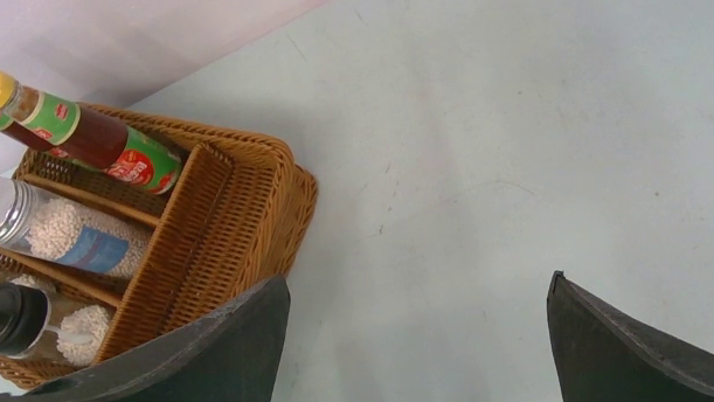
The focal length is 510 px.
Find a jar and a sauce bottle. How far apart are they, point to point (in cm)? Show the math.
Jar: pixel (26, 220), depth ≈ 42.0 cm
Sauce bottle: pixel (98, 139), depth ≈ 46.9 cm
Gap across the image ≈ 8.3 cm
Depth gap = 46.9 − 42.0 = 4.9 cm
Straight-line distance = √(gap across the image² + depth gap²) = √(8.3² + 4.9²) = 9.6 cm
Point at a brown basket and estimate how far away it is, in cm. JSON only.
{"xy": [229, 223], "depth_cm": 52.1}
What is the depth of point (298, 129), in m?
0.538
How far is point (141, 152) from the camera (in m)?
0.503
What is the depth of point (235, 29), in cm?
60.4
